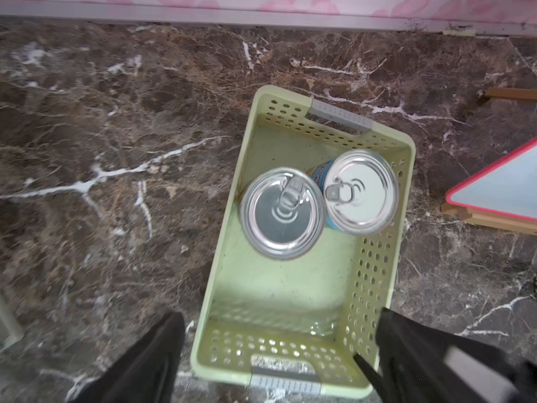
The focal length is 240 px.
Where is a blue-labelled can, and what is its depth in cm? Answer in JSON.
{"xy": [356, 179], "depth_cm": 25.0}
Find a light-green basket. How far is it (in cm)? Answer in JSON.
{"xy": [290, 316], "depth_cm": 33.7}
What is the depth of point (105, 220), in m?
0.298
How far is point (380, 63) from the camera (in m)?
0.388
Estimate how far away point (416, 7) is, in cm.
37.2
